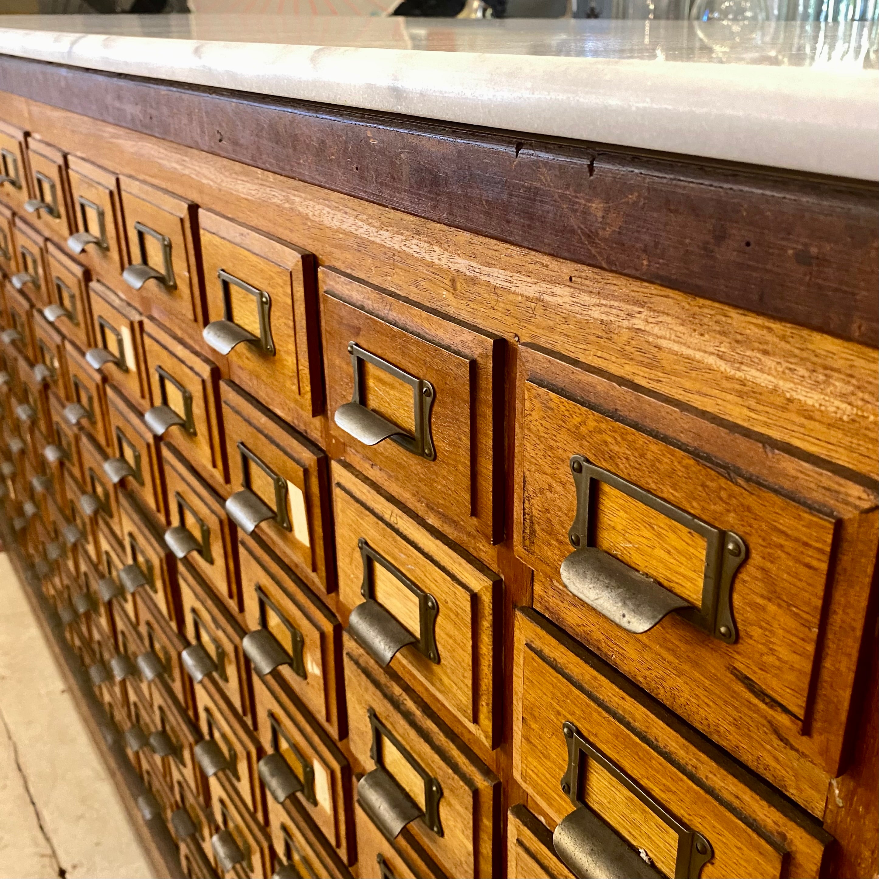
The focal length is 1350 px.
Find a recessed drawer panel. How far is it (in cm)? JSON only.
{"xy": [419, 603], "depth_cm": 66.4}
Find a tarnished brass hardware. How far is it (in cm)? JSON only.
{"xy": [636, 586], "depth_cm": 50.8}
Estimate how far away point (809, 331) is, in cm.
44.4
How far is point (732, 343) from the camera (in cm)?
46.7
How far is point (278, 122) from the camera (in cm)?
65.9
